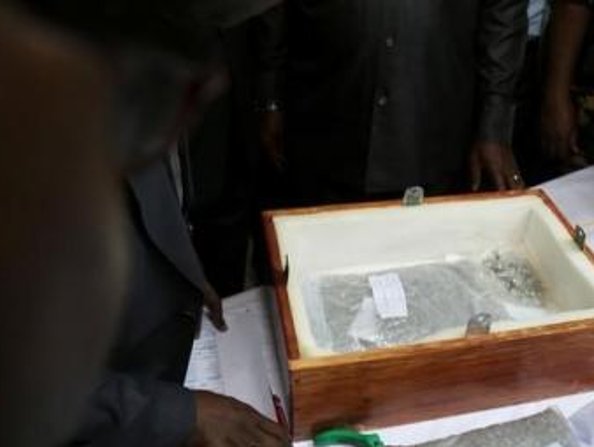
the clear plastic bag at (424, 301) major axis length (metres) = 0.37
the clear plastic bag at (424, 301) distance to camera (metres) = 1.81
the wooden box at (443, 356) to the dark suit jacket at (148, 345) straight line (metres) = 0.42
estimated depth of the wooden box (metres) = 1.61
